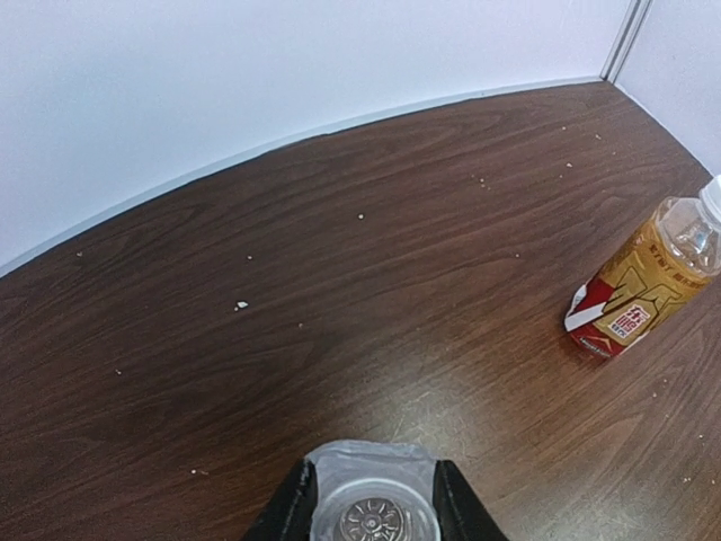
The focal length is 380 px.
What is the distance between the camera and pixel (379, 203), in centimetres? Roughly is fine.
37 centimetres
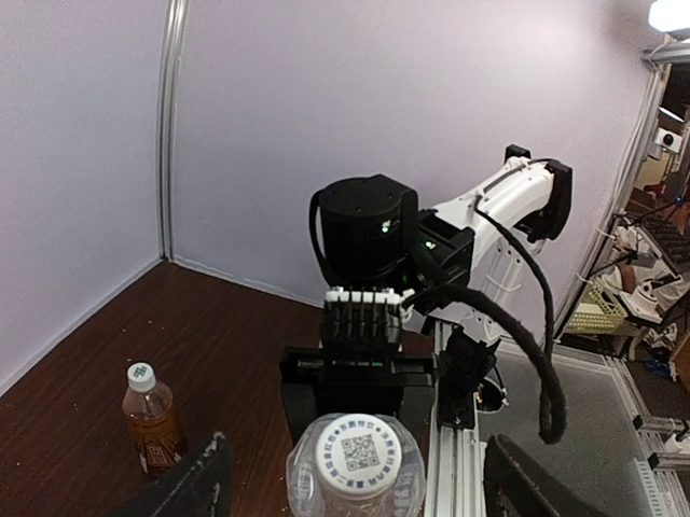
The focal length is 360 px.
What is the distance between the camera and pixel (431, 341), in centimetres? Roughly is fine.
79 centimetres
